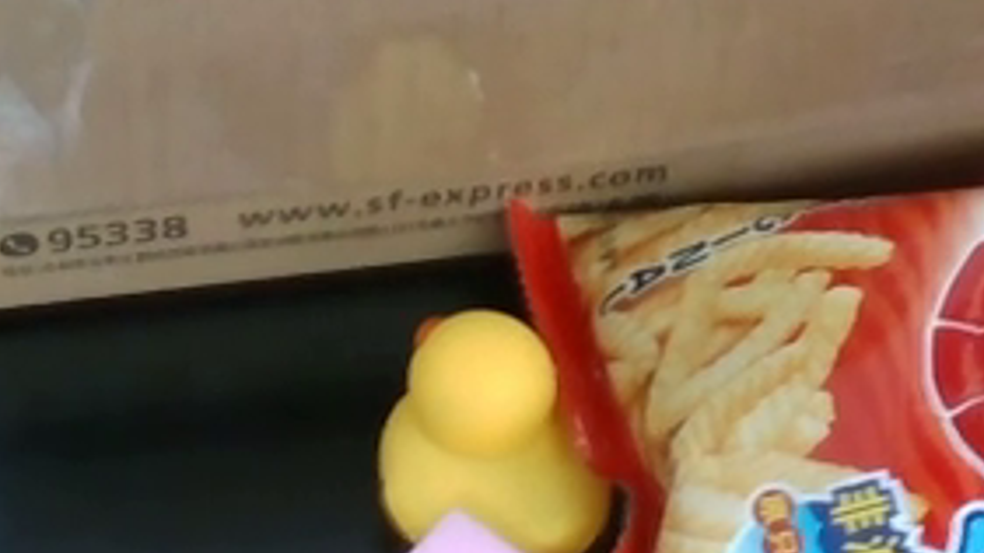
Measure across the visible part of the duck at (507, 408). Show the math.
Actual size ≈ 4.2 cm
Endpoints: (484, 527), (524, 324)
Size in the image = √((524 - 484)² + (527 - 324)²) = 207 px
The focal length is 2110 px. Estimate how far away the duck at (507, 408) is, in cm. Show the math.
Distance from the camera = focal length × actual size / size in the image = 2110 × 4.2 / 207 = 42.8 cm
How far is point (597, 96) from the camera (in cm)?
43.7
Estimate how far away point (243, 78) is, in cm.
41.3
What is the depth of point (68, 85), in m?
0.406
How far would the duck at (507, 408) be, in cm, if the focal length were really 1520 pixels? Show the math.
Distance from the camera = focal length × actual size / size in the image = 1520 × 4.2 / 207 = 30.8 cm
